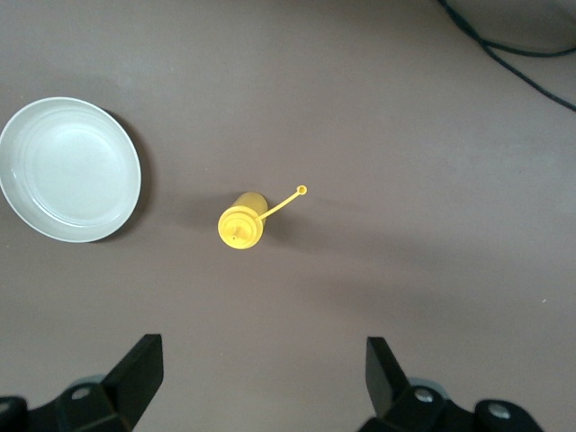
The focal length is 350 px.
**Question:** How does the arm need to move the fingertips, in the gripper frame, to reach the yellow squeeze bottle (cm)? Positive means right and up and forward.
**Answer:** [-3.9, 2.9, 20.8]

